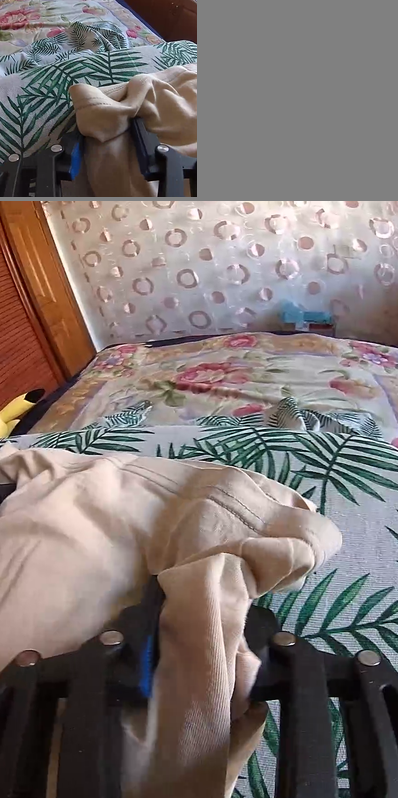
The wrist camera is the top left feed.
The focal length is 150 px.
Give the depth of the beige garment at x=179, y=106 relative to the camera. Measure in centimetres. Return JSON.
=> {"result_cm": 11.2}
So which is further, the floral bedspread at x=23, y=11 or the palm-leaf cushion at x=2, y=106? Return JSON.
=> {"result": "floral bedspread"}
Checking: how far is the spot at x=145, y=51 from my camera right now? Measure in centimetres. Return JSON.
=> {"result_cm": 19.9}
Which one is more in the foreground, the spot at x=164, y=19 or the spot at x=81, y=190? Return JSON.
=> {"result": "spot at x=81, y=190"}
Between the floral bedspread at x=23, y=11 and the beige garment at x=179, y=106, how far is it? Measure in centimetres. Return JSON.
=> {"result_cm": 87.5}
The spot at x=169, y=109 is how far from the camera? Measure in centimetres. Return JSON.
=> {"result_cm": 11.3}
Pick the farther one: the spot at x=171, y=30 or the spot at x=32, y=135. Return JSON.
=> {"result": "spot at x=171, y=30"}
